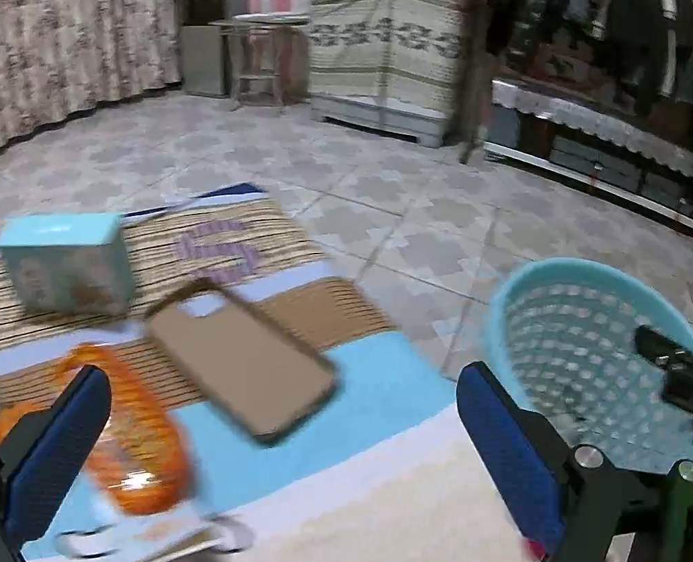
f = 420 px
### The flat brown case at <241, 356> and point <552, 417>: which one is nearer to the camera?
The flat brown case at <241, 356>.

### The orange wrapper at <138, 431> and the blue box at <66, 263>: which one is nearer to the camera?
The orange wrapper.

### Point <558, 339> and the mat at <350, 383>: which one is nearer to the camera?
The mat at <350, 383>.

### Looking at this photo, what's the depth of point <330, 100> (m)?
2.108 metres.

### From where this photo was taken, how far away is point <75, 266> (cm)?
27.1 centimetres.

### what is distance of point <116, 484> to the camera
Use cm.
17.0 centimetres.

